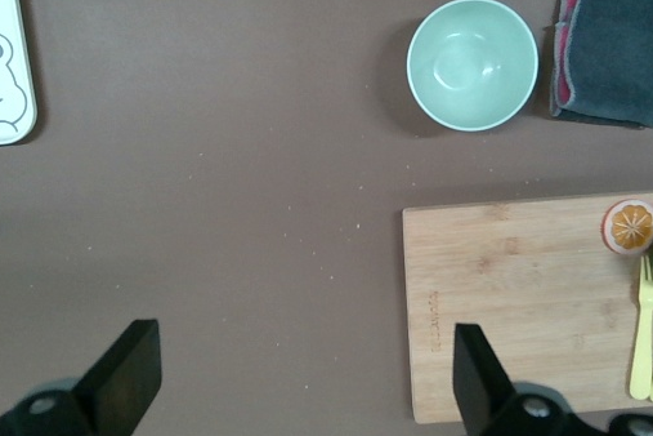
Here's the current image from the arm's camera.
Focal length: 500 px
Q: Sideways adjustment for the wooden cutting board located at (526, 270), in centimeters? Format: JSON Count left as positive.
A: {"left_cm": -20.4}
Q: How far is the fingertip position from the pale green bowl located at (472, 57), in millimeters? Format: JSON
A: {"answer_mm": 387}
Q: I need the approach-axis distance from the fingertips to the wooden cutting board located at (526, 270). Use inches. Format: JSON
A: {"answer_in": 13.5}
